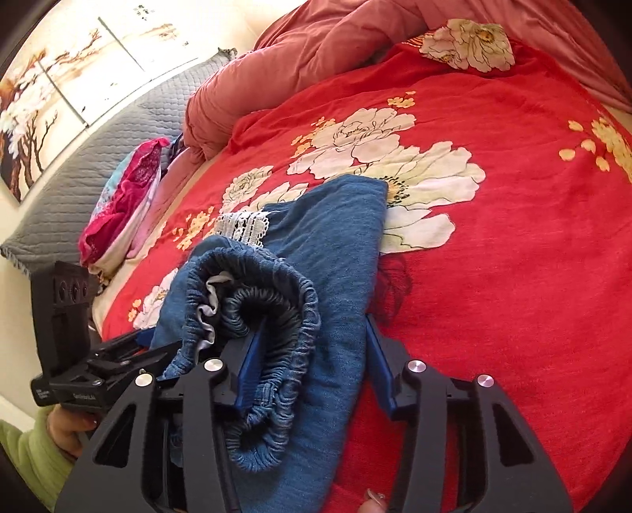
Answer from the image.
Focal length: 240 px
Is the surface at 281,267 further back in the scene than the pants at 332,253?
Nope
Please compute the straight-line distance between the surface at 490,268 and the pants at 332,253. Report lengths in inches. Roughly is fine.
My estimate is 3 in.
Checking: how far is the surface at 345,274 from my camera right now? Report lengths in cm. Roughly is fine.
Looks like 12 cm.
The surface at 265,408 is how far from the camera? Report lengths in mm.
Depth: 85 mm.
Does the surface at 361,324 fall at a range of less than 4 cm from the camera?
Nope
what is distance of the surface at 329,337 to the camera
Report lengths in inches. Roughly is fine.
Its depth is about 4 in.
